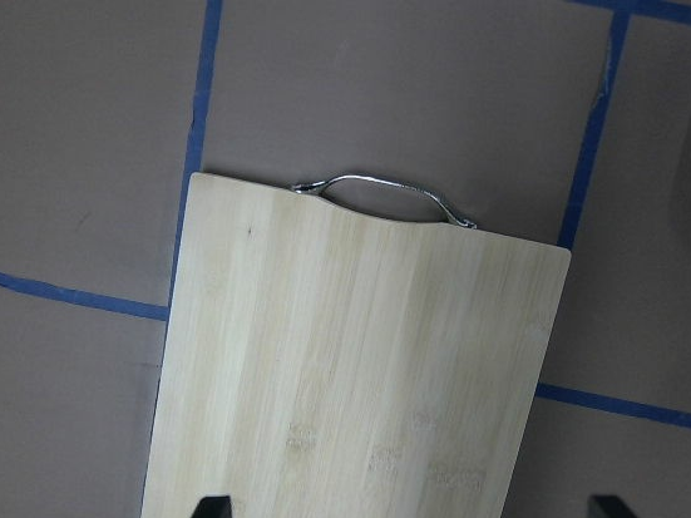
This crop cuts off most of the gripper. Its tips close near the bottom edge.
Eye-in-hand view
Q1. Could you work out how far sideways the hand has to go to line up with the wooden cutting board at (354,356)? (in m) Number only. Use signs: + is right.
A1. -0.017

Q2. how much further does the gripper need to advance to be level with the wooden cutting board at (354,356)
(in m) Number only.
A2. 0.216

